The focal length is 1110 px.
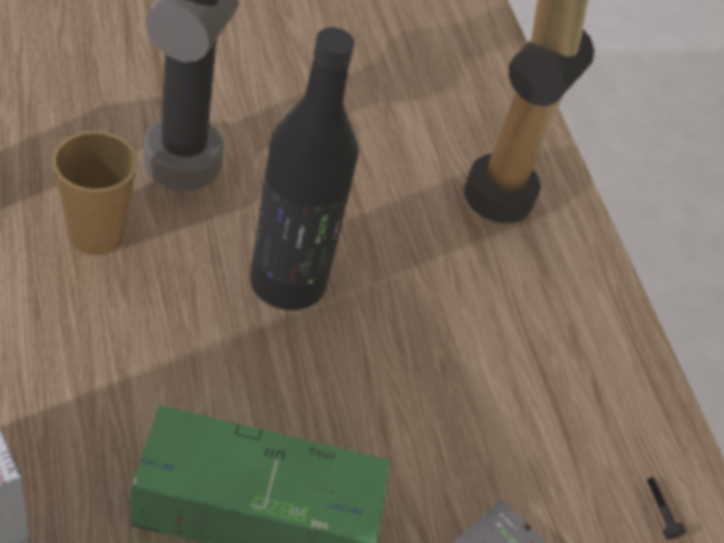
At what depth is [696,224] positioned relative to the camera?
2274 mm

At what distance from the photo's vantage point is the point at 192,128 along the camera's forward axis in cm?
108.0

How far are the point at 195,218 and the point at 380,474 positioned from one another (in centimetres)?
35.8

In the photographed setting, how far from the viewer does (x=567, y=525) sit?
968 mm

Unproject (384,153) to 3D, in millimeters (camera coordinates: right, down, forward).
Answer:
(24, -129, 1211)

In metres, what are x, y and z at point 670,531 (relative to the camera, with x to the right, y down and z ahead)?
(0.267, 0.225, 0.963)

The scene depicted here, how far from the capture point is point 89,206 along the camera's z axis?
99.1 cm

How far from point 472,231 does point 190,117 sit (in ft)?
1.029

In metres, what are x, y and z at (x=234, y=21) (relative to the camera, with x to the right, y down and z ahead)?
(-0.149, -0.294, 1.304)

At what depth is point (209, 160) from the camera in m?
1.113

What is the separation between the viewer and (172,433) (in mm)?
879

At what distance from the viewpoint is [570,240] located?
117.9 centimetres

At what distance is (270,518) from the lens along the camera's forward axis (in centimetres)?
84.9

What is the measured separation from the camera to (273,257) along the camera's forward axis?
1005 mm
